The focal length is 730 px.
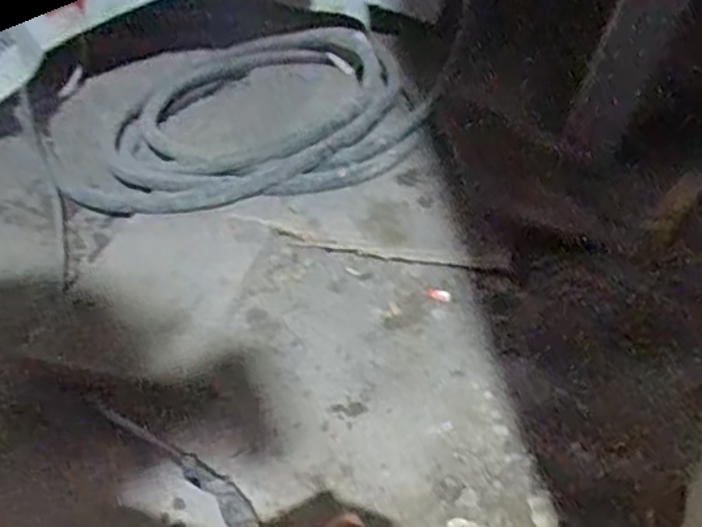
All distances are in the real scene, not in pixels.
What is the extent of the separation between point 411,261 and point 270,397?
0.27 metres

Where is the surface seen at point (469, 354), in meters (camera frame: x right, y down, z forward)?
(0.128, 0.098, 0.790)

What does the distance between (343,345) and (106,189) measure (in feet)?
1.62

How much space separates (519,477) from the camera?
62.5 cm

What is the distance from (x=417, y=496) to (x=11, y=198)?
34.40 inches

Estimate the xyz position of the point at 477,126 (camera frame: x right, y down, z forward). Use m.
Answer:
(0.174, -0.188, 1.005)

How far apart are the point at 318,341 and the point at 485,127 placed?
0.40 metres

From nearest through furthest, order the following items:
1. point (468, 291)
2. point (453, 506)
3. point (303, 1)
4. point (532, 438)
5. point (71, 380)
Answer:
point (453, 506), point (532, 438), point (71, 380), point (468, 291), point (303, 1)

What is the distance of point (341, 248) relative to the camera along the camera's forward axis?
0.94m

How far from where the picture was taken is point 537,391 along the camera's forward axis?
720mm

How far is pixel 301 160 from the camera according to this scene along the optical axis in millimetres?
999

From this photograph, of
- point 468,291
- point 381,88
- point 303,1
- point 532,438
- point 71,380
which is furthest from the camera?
point 303,1

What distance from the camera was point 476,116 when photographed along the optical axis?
102.3cm

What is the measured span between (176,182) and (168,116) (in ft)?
1.08

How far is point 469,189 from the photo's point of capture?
3.249ft

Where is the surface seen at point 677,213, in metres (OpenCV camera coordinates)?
(0.389, -0.060, 0.870)

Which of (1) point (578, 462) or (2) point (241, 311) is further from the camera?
(2) point (241, 311)

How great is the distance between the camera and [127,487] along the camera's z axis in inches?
25.89

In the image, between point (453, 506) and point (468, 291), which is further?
point (468, 291)

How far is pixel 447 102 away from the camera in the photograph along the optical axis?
43.55 inches

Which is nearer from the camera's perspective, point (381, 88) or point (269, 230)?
point (269, 230)

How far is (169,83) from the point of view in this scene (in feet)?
4.31

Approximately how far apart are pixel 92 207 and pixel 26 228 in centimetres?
10.8
